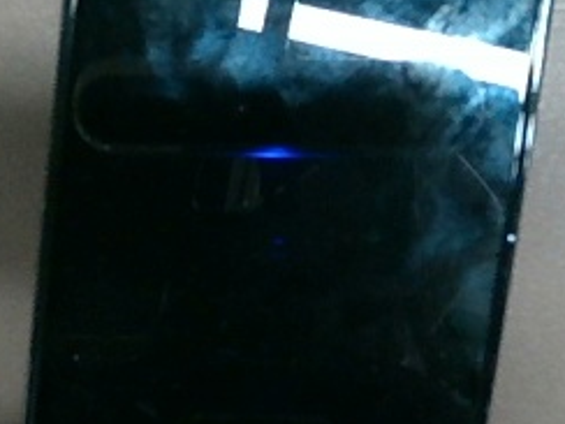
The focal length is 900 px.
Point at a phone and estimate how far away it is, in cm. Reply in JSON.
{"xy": [297, 96], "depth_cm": 12.9}
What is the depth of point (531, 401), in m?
0.150
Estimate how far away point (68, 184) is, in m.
0.131
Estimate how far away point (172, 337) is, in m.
0.133
